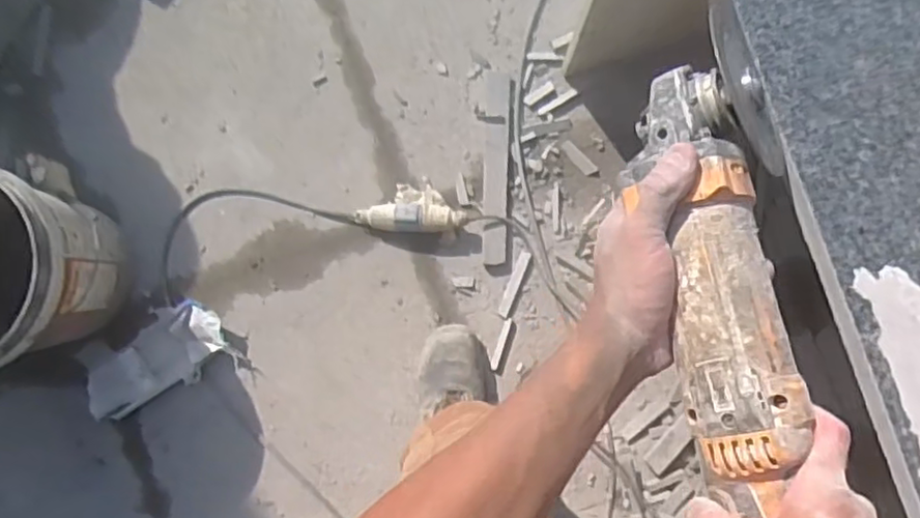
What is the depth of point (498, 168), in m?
1.224
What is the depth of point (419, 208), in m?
1.184
